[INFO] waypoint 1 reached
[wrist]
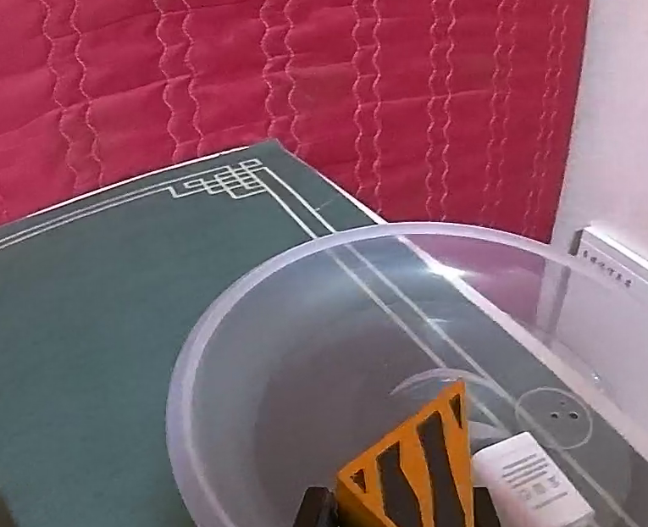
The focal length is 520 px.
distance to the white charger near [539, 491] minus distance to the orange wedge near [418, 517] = 64 millimetres
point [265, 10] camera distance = 456 millimetres
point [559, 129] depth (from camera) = 712 millimetres
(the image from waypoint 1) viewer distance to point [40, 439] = 215 millimetres
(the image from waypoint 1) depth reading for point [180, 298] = 299 millimetres
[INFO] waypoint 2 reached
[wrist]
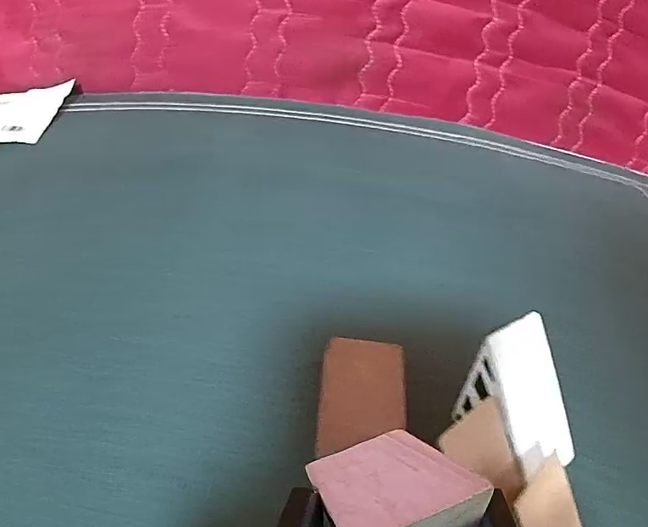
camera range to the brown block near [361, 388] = 171 millimetres
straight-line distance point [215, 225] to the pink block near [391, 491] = 192 millimetres
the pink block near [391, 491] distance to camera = 105 millimetres
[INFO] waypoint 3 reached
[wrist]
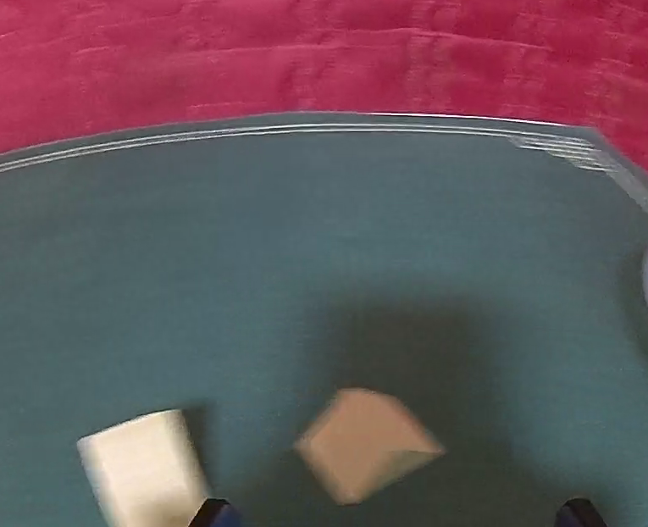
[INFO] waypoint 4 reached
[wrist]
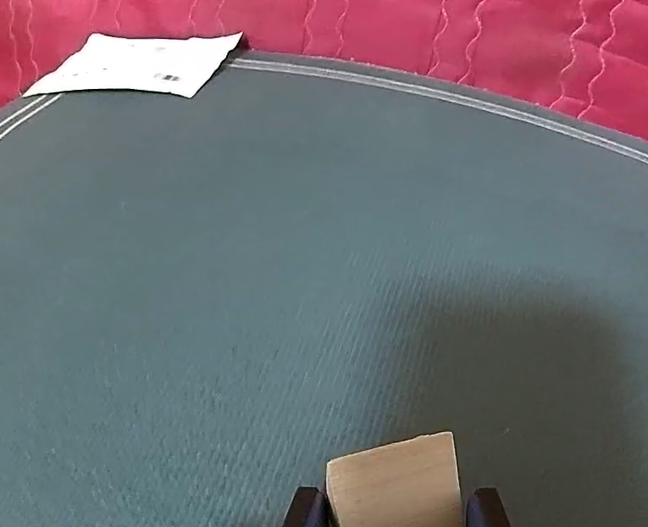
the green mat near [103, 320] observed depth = 175 millimetres
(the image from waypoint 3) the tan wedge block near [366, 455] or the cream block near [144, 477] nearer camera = the cream block
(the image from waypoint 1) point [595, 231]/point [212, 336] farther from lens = point [595, 231]
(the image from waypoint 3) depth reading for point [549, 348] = 218 millimetres
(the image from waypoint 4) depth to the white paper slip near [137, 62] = 362 millimetres
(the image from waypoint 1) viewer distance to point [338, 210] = 376 millimetres
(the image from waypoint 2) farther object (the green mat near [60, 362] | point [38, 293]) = point [38, 293]
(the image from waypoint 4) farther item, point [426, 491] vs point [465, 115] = point [465, 115]
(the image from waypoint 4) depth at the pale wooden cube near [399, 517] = 105 millimetres
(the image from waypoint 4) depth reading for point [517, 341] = 179 millimetres
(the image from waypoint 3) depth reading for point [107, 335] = 224 millimetres
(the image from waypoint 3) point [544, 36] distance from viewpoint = 440 millimetres
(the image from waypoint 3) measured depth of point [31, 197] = 339 millimetres
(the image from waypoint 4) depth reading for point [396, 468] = 107 millimetres
